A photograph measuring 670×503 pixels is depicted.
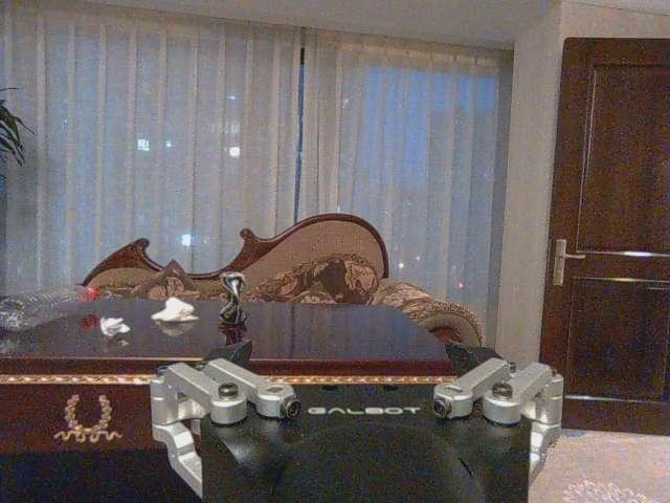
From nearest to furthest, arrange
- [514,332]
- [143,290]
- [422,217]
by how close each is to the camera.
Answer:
[143,290]
[514,332]
[422,217]

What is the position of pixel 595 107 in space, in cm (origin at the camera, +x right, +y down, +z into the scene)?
(134.4, -74.4, 206.7)

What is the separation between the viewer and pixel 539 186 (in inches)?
89.72

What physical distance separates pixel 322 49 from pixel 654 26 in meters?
1.962

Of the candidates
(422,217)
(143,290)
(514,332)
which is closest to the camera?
(143,290)

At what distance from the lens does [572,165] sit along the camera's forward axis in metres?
2.091

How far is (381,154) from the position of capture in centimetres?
302.0

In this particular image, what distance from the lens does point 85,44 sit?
2.668 m

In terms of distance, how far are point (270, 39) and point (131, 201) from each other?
1479 millimetres

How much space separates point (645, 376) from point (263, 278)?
208.1 centimetres

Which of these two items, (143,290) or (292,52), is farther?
(292,52)

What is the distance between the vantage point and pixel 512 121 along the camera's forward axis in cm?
258.9

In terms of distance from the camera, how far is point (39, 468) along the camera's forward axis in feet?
2.040

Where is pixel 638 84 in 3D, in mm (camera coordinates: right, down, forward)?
(1540, -849, 2041)

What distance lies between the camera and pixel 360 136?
9.815ft

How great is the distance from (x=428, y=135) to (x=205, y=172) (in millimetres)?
1648

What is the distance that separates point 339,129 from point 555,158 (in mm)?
1445

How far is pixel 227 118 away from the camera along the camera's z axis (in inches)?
111.04

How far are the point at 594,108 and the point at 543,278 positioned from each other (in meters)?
0.904

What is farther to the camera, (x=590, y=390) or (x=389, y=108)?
(x=389, y=108)

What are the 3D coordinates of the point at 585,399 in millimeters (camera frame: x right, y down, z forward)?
(1340, 770, 2137)

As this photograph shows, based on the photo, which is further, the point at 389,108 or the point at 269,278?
the point at 389,108

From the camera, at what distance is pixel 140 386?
62.3 cm
